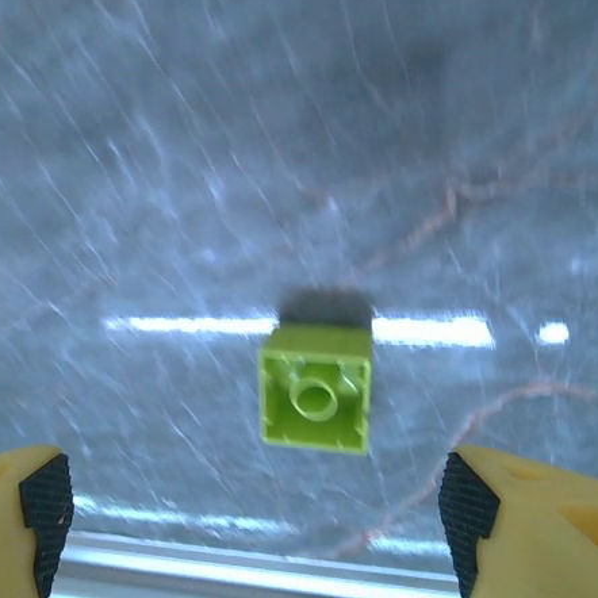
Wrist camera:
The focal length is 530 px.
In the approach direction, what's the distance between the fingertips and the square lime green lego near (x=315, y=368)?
5.7 cm
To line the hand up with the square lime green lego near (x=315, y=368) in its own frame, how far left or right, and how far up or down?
right 1.8 cm, down 2.0 cm
